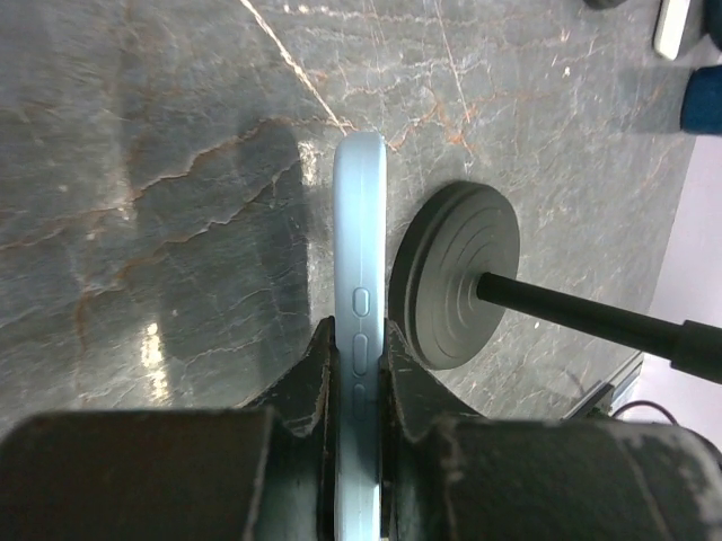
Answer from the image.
Q1. Between point (133, 406) and point (610, 330), how far is it in mm? Leave out the unit.
A1. 199

Q2. What's the camera depth reading for point (619, 136) in mm? Leave out the unit.
A2. 417

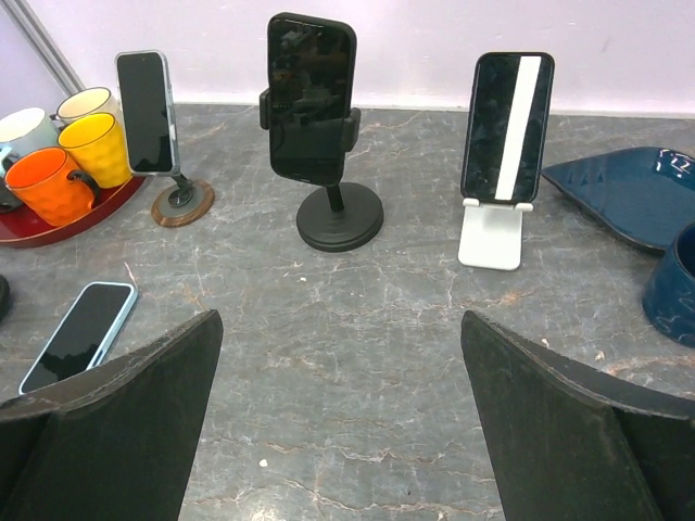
Q3. Between point (673, 290) and point (476, 398), how far is it in mm? Leave out the unit.
A3. 331

Q4. What's the camera depth reading for point (263, 46) in mm? Leave out the unit.
A4. 706

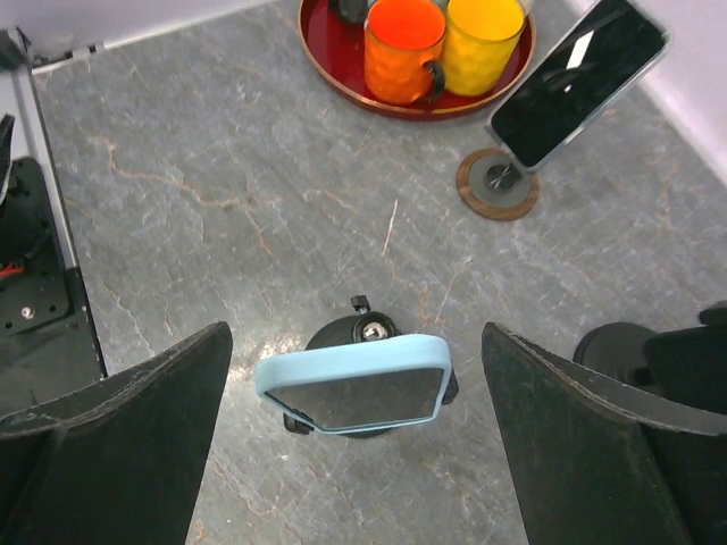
Q5. Between point (51, 68) and point (195, 353), how far is it in mm? Leave out the unit.
A5. 608

Q6. What's the camera depth reading for point (21, 284) in mm? Leave out the unit.
A6. 428

